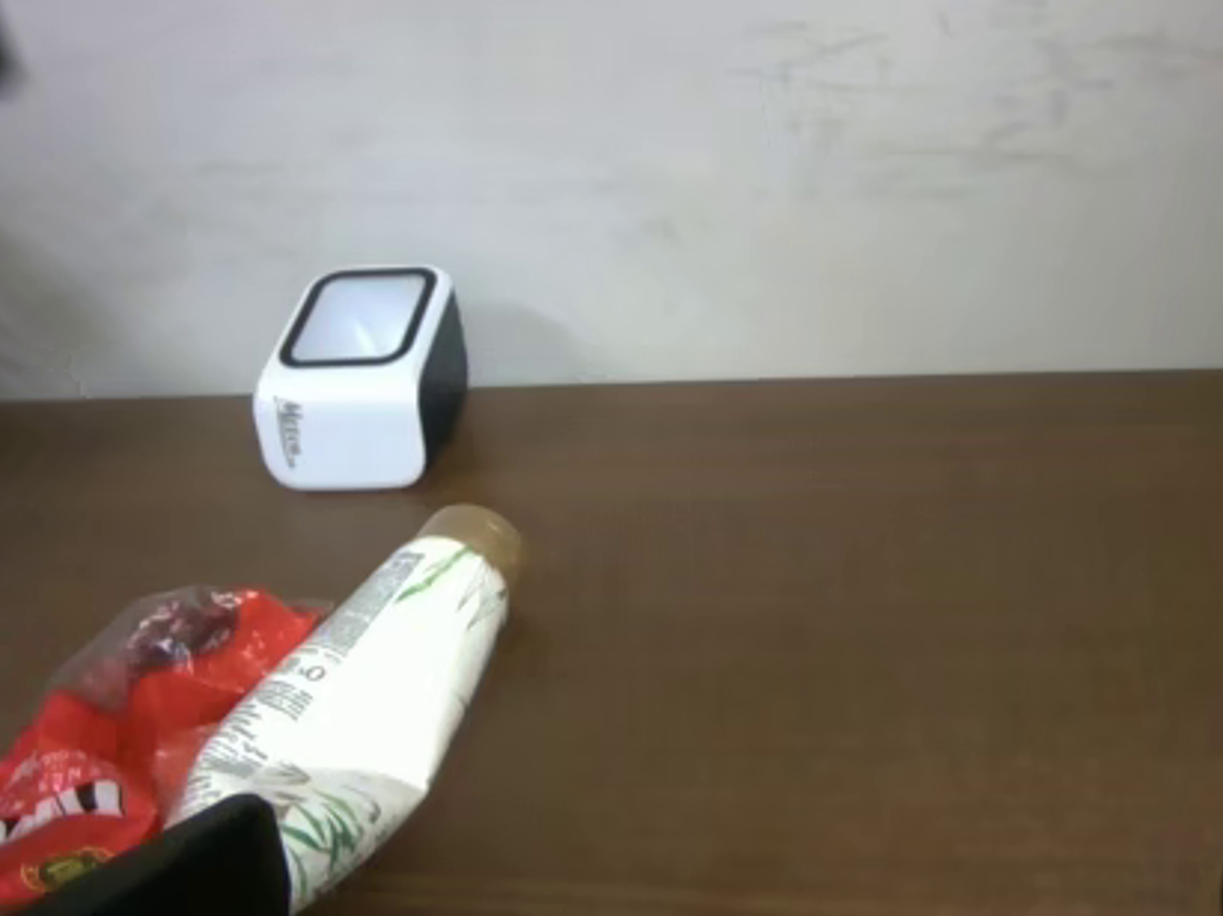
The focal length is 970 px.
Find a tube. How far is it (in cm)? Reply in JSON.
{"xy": [331, 739], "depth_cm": 29.6}
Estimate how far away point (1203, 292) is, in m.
0.595
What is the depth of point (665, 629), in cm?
40.5
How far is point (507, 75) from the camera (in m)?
0.548
